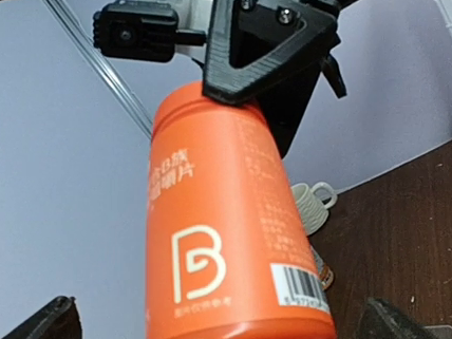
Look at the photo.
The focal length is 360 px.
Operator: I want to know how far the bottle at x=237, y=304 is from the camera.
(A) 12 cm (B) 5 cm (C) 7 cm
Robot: C
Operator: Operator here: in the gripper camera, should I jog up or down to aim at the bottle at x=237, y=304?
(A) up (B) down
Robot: A
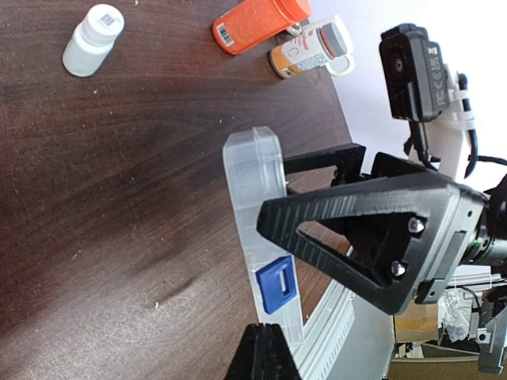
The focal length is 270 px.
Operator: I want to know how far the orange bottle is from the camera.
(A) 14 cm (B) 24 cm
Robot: B
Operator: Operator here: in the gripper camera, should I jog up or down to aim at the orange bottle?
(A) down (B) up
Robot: B
